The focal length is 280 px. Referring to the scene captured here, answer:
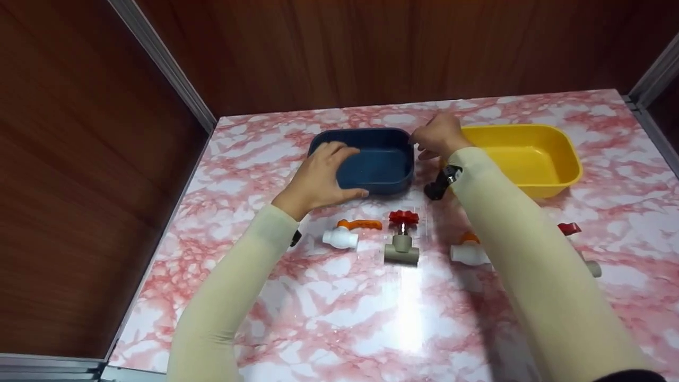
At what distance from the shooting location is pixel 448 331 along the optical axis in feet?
1.556

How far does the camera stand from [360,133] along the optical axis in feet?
2.282

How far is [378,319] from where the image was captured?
50.3cm

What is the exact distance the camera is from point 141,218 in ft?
2.290

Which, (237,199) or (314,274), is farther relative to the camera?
(237,199)

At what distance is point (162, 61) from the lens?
2.397ft

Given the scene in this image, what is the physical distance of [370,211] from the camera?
62.6 cm

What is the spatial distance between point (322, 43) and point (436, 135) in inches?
15.48

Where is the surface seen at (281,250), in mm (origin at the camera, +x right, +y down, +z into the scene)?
(-83, 89, 439)

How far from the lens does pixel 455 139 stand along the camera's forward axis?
1.535ft

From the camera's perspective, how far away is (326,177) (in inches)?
18.59

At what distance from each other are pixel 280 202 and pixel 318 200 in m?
0.063

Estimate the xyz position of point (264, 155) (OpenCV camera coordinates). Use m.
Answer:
(-0.193, -0.105, 0.779)

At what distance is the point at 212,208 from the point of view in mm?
712

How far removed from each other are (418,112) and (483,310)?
516 mm

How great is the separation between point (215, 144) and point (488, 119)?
0.759 meters

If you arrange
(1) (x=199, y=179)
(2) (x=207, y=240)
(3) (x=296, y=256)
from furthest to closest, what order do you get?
(1) (x=199, y=179), (2) (x=207, y=240), (3) (x=296, y=256)

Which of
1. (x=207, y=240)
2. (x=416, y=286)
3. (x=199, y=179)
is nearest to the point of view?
(x=416, y=286)

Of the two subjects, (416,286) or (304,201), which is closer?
(304,201)

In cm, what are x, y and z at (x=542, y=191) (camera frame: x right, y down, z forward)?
(42.8, -0.4, 57.2)

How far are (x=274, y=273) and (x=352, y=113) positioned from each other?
49.4cm

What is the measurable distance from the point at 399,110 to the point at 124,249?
782mm

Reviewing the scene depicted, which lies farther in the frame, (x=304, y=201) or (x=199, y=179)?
(x=199, y=179)
